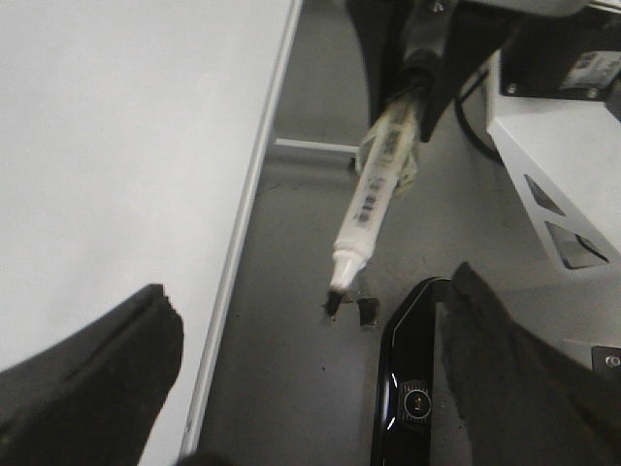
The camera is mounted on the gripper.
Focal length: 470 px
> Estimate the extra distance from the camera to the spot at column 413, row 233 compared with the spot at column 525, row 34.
About 31.6 in
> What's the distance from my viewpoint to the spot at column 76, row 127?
About 14.4 in
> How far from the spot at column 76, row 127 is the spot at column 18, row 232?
About 3.6 in
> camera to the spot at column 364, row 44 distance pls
About 7.5 in
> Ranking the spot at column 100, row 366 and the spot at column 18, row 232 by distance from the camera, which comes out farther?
The spot at column 18, row 232
